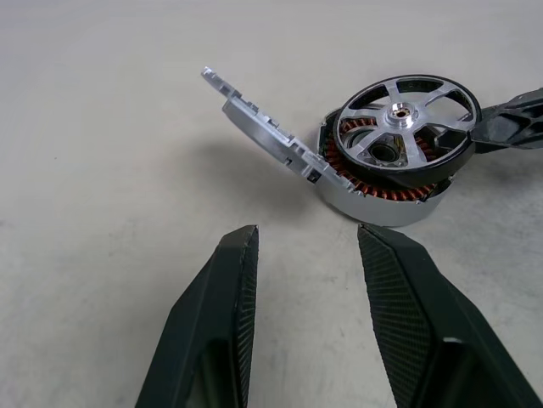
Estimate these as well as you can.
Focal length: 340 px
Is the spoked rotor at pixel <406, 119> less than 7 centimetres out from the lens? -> No
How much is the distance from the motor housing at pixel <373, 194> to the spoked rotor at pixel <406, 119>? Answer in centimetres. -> 4.3 centimetres
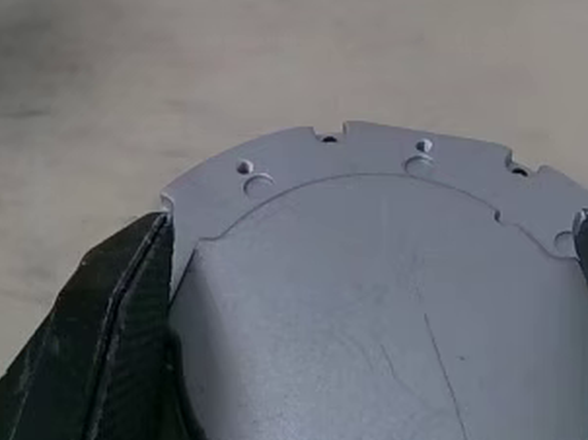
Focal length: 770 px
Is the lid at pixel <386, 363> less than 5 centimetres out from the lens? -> No
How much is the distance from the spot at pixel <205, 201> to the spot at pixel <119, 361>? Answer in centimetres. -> 3.9 centimetres
